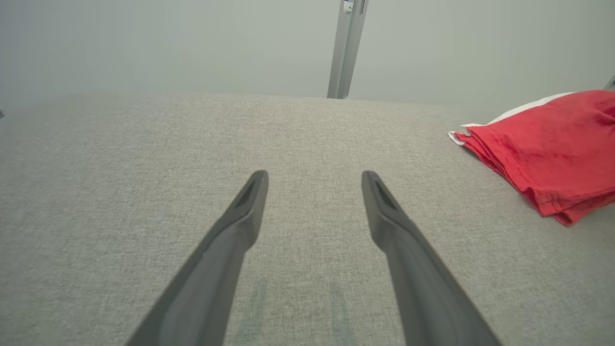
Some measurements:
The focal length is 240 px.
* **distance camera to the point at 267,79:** 63.4 cm
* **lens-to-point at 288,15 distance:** 54.0 cm
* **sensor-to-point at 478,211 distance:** 20.3 cm
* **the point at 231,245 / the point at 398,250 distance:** 5.3 cm
